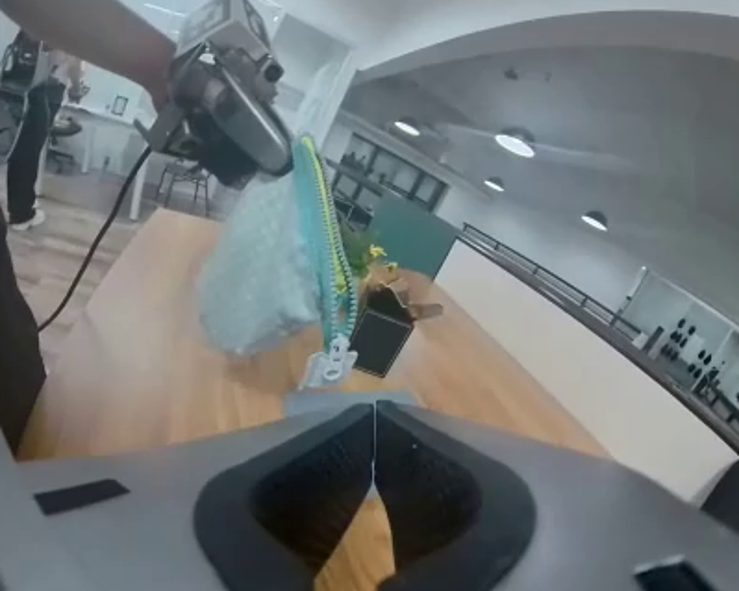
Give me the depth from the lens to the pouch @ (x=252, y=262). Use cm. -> 19.6
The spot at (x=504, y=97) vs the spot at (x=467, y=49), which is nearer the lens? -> spot at (x=467, y=49)
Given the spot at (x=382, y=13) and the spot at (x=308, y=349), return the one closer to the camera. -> spot at (x=308, y=349)
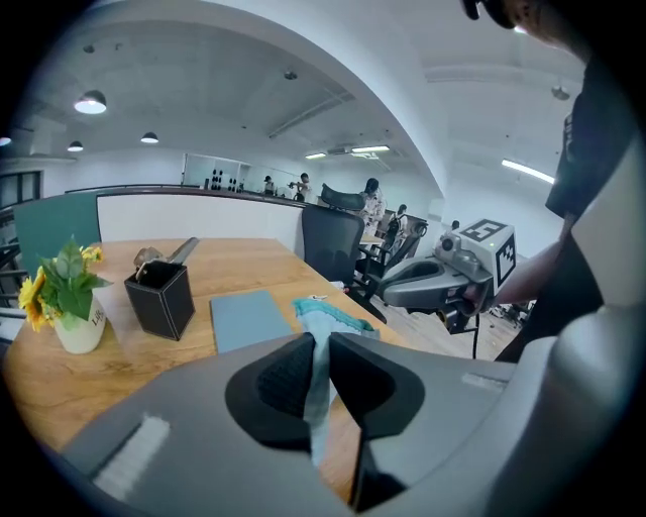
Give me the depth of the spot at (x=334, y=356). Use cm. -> 9.4
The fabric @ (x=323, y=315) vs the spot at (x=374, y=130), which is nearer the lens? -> fabric @ (x=323, y=315)
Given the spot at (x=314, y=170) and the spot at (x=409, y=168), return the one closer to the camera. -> spot at (x=409, y=168)
